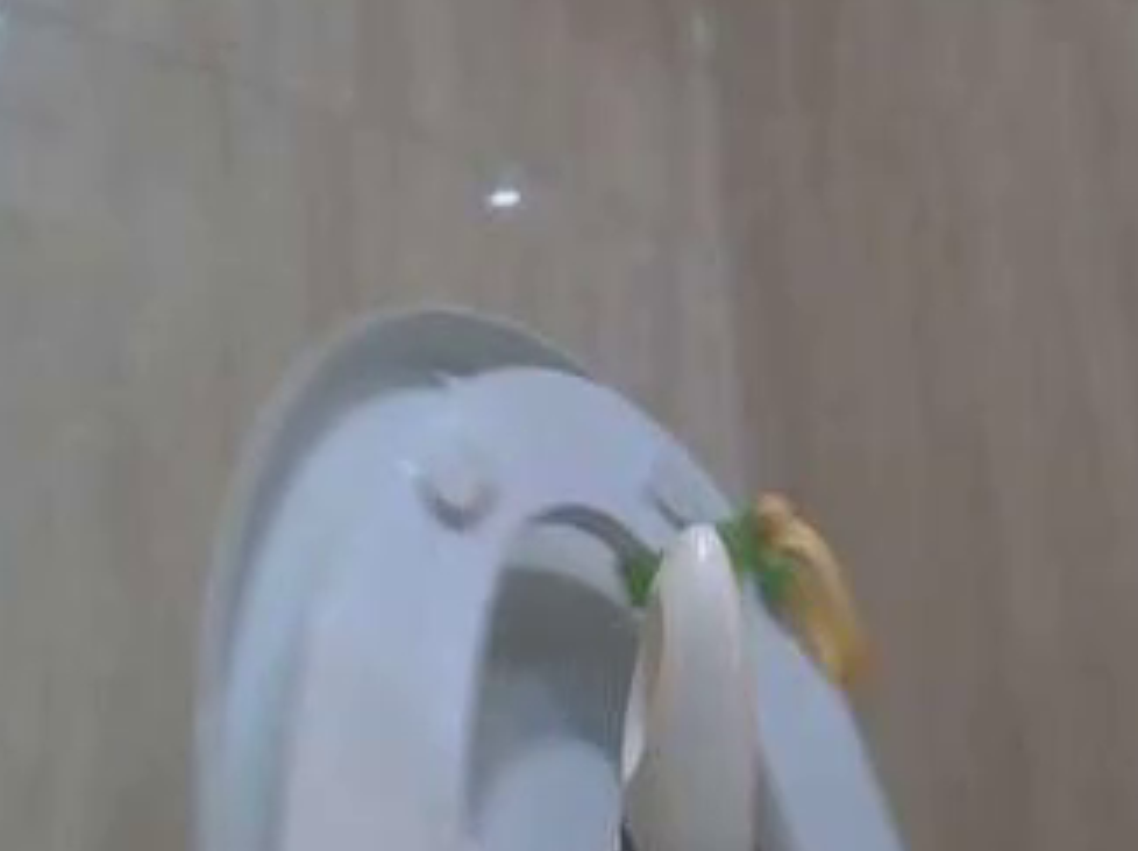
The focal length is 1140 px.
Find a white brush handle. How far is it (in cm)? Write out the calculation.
Pixel: (689, 720)
Opposite edges: (626, 784), (752, 784)
Size in the image = 752 − 626 = 126 px
Actual size ≈ 2.1 cm
Distance = focal length × actual size ÷ size in the image = 1140 × 2.1 ÷ 126 = 19.0 cm
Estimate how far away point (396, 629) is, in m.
0.488
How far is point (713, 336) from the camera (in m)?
1.177
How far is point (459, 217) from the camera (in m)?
0.975
